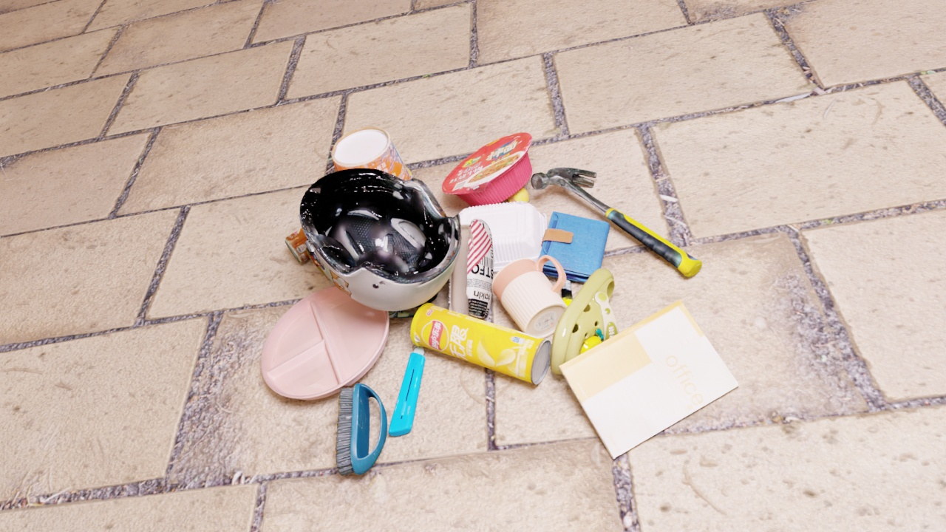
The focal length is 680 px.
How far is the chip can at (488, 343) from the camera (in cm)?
103.8
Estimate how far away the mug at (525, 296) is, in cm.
106.1
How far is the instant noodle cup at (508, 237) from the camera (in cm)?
119.3
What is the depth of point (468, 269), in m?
1.077
